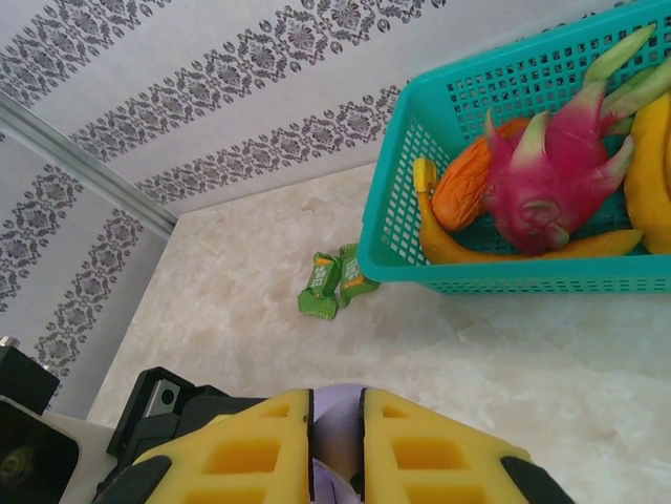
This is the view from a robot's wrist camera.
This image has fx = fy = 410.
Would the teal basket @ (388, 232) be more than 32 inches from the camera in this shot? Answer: No
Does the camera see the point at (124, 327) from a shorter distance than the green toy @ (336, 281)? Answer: No
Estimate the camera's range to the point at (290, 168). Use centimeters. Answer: 66.0 centimeters
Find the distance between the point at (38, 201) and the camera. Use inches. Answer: 27.3 inches
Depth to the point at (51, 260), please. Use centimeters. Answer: 70.2 centimeters
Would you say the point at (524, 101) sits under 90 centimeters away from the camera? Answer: Yes
